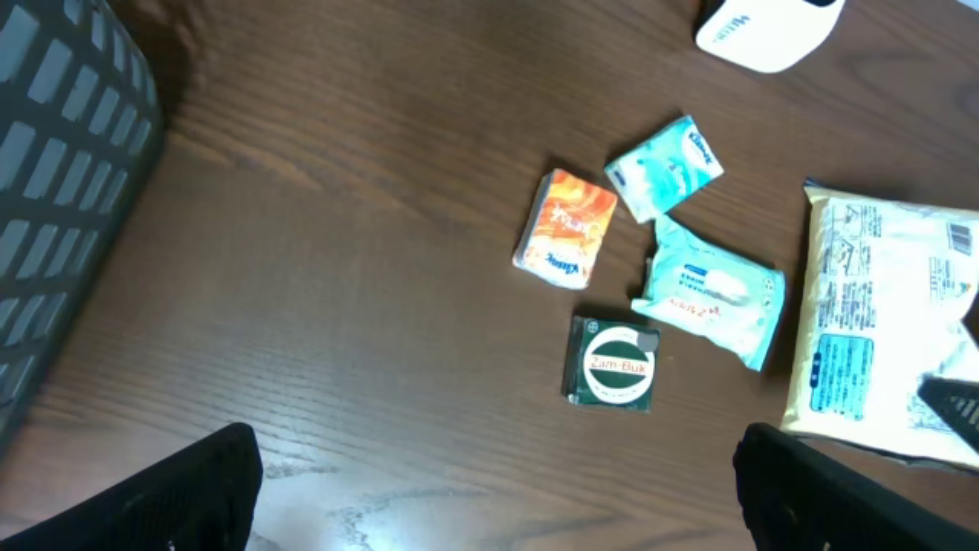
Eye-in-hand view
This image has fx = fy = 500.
Would the teal wipes pouch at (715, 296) get closer to the centre if the camera's view shifted left?
a. yes
b. no
Answer:
b.
Would the teal wipes pouch survive a crop that discards the left half of the image?
a. yes
b. no
Answer:
a.
